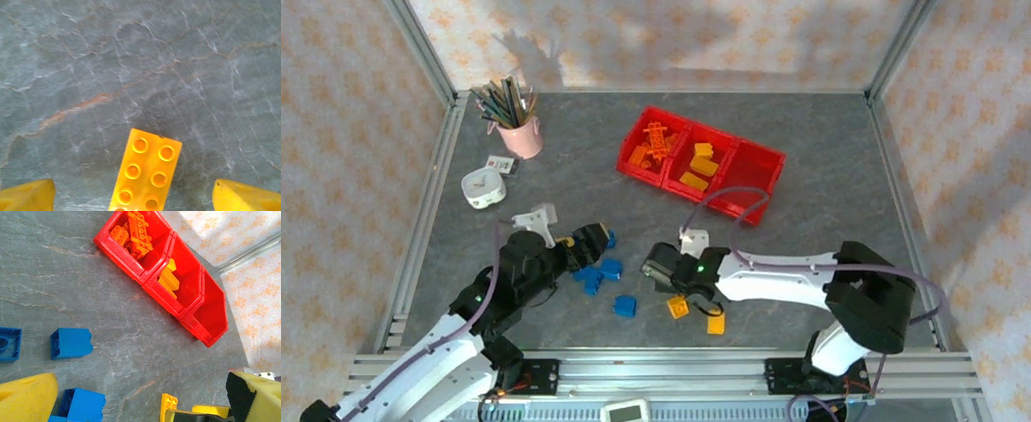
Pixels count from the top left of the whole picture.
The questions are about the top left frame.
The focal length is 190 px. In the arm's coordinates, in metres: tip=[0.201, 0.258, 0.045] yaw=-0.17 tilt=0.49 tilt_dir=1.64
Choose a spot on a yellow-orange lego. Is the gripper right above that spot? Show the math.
Yellow-orange lego: at (144, 184)
Spot straight below the gripper: (138, 177)
Gap right in the image: about 0.003 m
Gap up in the image: about -0.006 m
Image right, in the arm's axes = (cos(yaw), sin(yaw)) = (cos(-0.17), sin(-0.17)) = (0.986, -0.169)
Image up, in the arm's axes = (-sin(yaw), cos(yaw)) = (0.169, 0.986)
Move = gap right * image right + gap up * image up = 0.003 * (0.986, -0.169) + (-0.006) * (0.169, 0.986) = (0.002, -0.006) m
New position = tip + move = (0.201, 0.258) + (0.002, -0.006) = (0.203, 0.252) m
Distance to move = sqrt(0.002^2 + (-0.006)^2) = 0.006 m
Lined up (within 0.02 m)? 0.006 < 0.02, so yes
